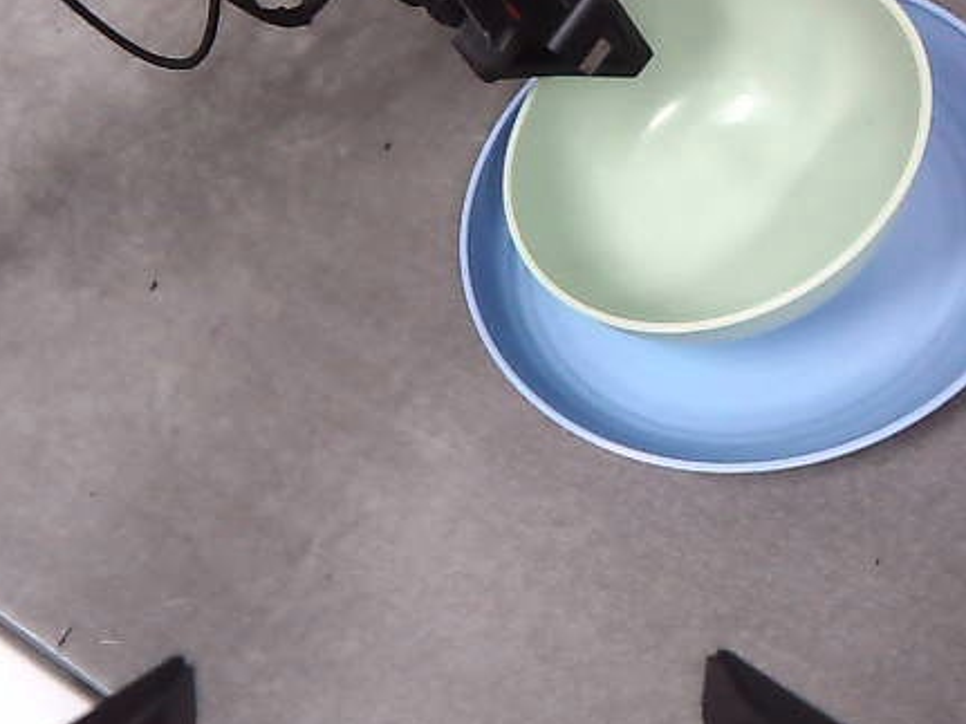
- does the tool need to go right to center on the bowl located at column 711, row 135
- yes
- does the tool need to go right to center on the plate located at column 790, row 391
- yes
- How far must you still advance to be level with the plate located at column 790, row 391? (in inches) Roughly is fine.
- 9 in
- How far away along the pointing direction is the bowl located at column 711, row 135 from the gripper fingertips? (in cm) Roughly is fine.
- 29 cm
